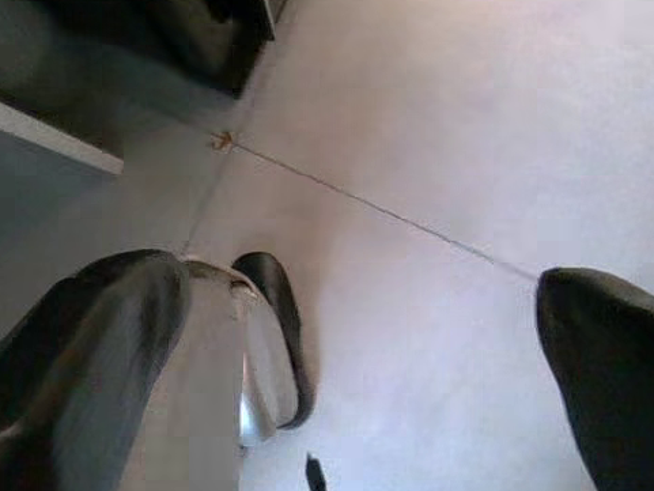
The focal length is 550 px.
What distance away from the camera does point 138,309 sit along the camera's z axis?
0.081 meters

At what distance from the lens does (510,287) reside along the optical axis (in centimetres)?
61.3

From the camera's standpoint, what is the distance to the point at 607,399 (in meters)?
0.082

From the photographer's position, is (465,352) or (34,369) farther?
(465,352)

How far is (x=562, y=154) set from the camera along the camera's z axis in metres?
0.616

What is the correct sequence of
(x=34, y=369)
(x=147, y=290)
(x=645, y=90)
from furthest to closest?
(x=645, y=90) > (x=147, y=290) > (x=34, y=369)

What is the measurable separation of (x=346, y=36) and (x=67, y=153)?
32.1 cm

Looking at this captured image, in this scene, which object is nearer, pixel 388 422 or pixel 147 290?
pixel 147 290

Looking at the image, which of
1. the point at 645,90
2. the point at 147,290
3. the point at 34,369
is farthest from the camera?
the point at 645,90

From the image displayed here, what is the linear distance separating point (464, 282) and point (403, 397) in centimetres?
14.6

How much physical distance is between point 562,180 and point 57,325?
2.062ft

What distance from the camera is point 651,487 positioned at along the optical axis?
7.3 centimetres

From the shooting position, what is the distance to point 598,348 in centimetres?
8.3

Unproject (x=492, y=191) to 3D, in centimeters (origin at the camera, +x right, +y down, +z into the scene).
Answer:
(18.7, -6.1, 62.1)

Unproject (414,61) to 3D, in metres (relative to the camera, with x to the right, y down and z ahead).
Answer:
(0.099, -0.208, 0.621)

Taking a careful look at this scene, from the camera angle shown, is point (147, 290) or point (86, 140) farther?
point (86, 140)

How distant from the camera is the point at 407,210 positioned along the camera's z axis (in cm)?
62.7

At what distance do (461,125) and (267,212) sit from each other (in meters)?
0.242

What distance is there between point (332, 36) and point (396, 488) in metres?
0.512

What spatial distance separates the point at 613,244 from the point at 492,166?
0.517 ft

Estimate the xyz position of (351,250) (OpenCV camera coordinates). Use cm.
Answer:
(2.8, 0.6, 62.6)

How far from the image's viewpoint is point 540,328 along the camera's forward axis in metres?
0.104

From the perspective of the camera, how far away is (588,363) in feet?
0.283
